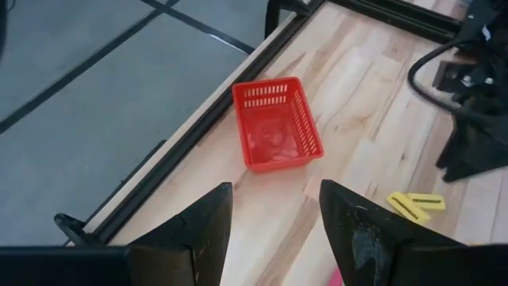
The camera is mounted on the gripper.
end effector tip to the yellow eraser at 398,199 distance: 14.0 in.
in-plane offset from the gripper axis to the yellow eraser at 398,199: Right by 8.2 in / down by 6.2 in.
